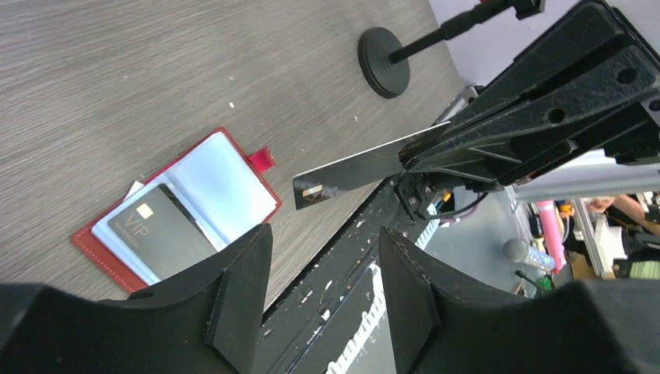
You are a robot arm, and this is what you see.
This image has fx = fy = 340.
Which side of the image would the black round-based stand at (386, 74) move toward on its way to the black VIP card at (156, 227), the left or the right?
Left.
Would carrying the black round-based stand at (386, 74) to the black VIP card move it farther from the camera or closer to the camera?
Closer.
